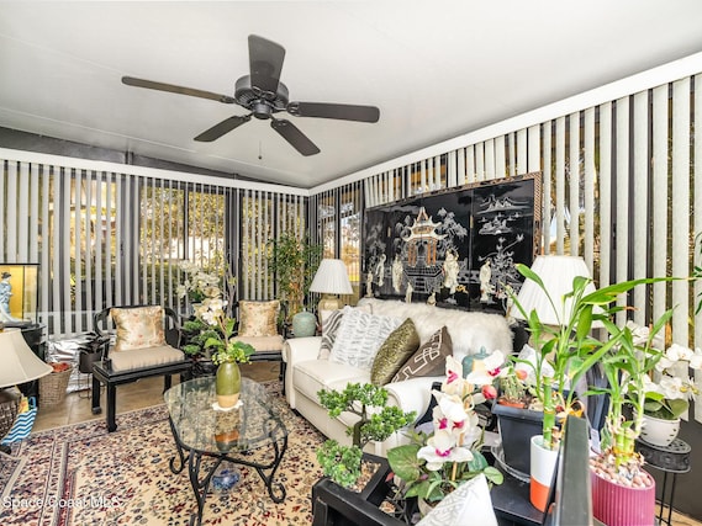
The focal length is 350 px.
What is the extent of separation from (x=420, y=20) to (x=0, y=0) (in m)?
2.28

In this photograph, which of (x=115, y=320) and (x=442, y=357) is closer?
(x=442, y=357)

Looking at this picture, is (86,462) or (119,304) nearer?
(86,462)

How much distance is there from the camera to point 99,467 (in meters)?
2.23

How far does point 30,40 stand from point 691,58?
151 inches

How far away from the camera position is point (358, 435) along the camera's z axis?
100 centimetres

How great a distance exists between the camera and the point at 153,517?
179 centimetres

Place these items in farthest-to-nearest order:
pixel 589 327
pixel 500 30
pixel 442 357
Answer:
pixel 442 357, pixel 500 30, pixel 589 327

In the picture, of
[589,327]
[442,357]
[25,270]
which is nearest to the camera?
[589,327]

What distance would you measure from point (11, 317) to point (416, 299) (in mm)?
3695

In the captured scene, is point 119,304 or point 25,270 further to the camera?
point 119,304

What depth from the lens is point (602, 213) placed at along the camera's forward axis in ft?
7.11

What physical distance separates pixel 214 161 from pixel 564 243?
403cm

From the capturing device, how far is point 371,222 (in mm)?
3990

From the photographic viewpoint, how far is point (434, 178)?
3268 millimetres

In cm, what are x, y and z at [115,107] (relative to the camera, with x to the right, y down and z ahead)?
(-210, -139, 307)

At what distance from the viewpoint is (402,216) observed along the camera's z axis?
11.7ft

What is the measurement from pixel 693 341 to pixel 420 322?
158 cm

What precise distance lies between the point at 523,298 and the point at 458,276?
124cm

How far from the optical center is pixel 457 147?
3.00m

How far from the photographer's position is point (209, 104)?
286cm

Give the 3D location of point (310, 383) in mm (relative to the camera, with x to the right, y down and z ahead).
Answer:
(-316, 932, 2678)

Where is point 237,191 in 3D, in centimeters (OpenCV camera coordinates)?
(-158, -99, 480)
